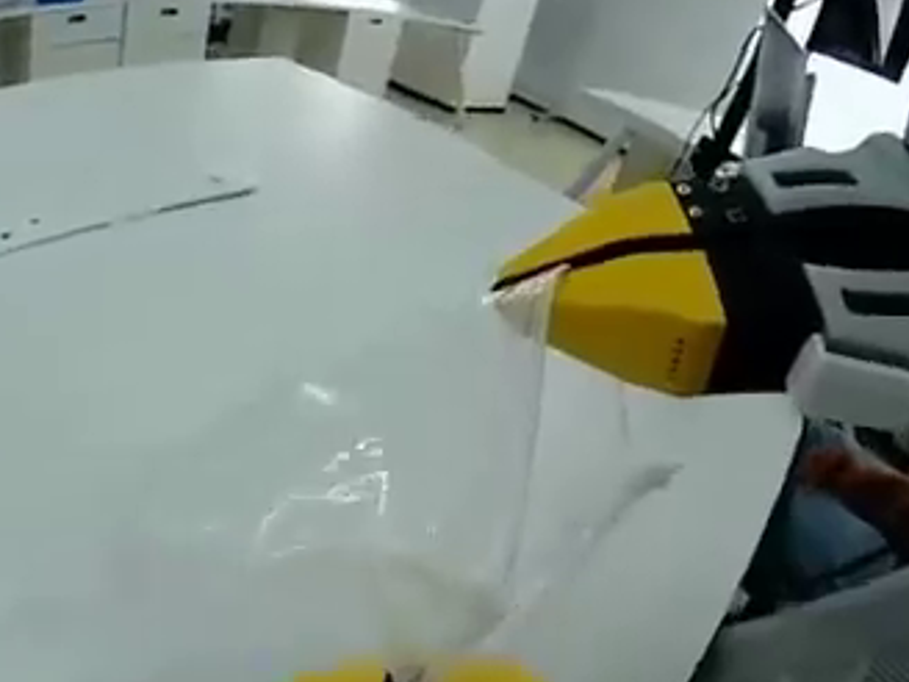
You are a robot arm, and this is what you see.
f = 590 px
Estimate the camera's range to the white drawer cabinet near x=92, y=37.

Approx. 1558 millimetres.

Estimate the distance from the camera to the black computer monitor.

Approx. 681 millimetres.

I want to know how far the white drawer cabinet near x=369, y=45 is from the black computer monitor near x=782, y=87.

Approx. 2146 millimetres.

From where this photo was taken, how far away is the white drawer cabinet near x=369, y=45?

Approx. 2377 millimetres.

